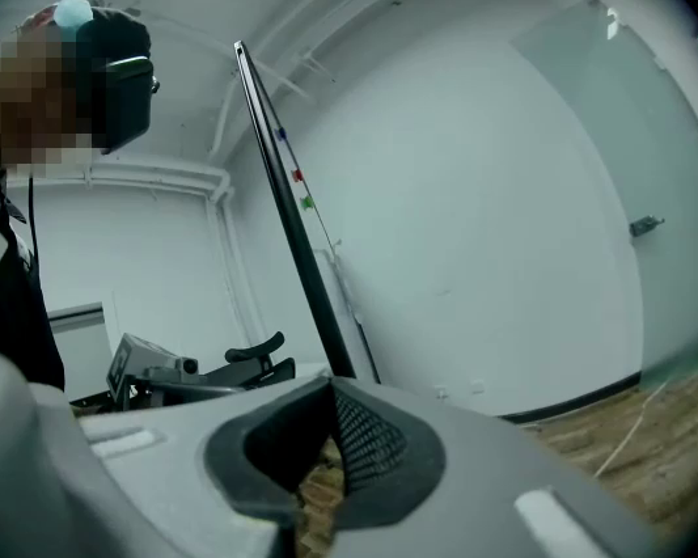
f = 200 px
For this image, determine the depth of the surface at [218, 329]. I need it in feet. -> 5.1 feet
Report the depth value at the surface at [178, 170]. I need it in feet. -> 4.7 feet
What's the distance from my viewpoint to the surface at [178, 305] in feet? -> 4.4 feet
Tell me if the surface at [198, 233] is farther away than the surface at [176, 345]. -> yep
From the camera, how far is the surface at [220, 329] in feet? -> 5.1 feet
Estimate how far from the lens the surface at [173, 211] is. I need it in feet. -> 4.9 feet
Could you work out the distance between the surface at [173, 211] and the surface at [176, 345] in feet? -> 4.3 feet
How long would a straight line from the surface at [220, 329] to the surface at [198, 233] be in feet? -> 3.2 feet
